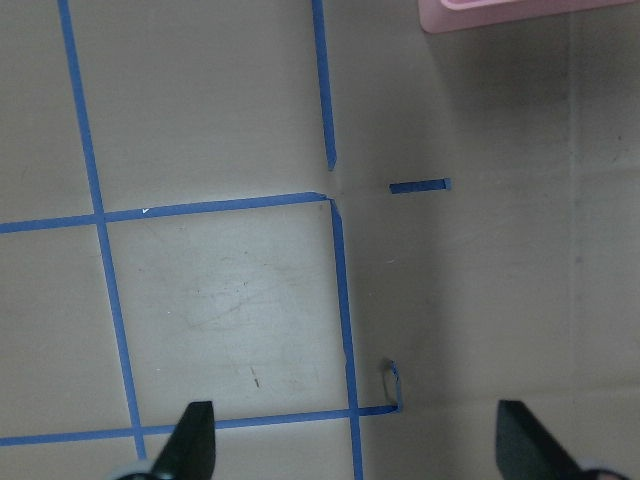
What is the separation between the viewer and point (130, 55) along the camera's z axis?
44.7 cm

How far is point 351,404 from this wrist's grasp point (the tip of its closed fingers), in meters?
0.367

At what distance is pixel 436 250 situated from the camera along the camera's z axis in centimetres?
47.8

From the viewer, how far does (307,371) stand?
50.1 cm

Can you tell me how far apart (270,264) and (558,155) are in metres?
0.309

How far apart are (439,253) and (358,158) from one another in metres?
0.128

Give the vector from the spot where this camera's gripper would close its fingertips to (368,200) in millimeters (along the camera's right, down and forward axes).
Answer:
(34, -99, 309)

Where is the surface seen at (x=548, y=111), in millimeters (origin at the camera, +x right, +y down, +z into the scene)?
(221, -128, 454)

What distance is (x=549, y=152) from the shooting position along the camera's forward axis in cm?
46.1

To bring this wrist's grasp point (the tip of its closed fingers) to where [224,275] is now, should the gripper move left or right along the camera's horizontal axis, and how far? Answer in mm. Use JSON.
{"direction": "left", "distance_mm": 115}

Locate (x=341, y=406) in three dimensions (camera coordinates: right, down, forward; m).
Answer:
(0.021, 0.180, 0.507)

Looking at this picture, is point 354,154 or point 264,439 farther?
point 264,439

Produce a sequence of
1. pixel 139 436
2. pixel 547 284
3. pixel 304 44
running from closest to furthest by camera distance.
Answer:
pixel 304 44
pixel 547 284
pixel 139 436

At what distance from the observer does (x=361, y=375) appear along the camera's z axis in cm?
50.1

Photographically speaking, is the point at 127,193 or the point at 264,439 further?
the point at 264,439

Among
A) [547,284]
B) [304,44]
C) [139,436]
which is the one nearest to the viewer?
[304,44]

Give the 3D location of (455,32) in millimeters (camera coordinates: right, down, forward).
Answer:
(127, -200, 442)

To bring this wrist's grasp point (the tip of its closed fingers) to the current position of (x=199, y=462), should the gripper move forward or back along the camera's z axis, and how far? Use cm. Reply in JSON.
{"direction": "back", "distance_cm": 3.2}

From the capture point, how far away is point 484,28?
441mm

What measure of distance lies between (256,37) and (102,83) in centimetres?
15.7

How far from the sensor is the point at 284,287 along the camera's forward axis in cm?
48.5

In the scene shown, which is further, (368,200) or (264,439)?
(264,439)

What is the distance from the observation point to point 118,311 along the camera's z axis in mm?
490

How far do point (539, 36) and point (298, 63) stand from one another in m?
0.232

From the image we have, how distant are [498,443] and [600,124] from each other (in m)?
0.420

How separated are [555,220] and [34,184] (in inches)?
20.84

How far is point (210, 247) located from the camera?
1.569ft
